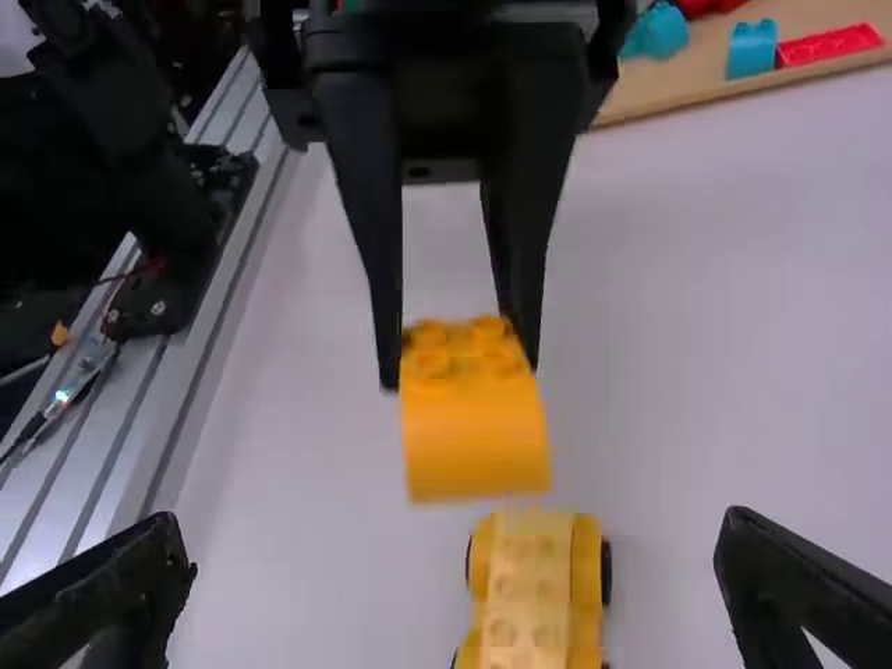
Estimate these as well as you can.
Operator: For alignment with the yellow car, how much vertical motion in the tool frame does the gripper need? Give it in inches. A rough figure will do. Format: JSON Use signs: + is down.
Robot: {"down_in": 4}
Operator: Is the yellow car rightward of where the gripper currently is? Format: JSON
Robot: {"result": true}
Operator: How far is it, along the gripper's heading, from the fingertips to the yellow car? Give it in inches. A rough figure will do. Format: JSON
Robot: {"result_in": 3}
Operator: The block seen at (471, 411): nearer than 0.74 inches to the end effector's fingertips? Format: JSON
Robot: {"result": false}
